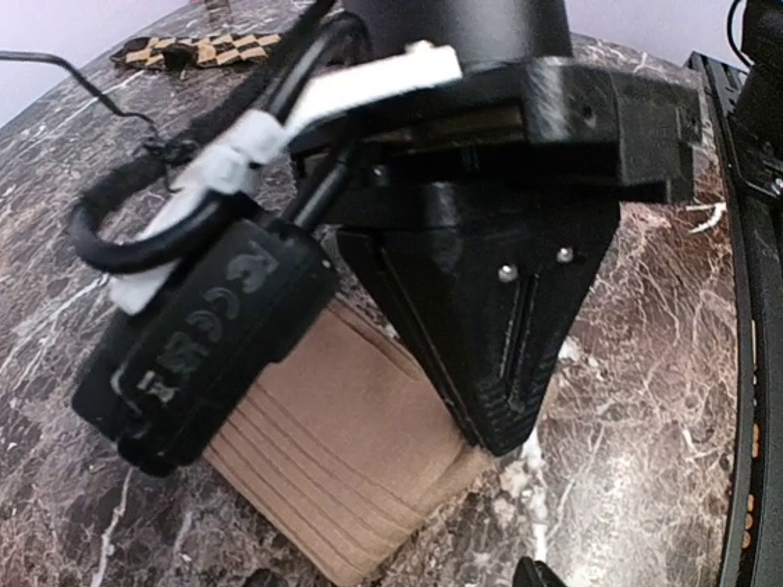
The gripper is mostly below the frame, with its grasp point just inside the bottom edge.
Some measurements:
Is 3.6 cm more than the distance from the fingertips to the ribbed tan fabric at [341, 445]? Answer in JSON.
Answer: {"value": false}
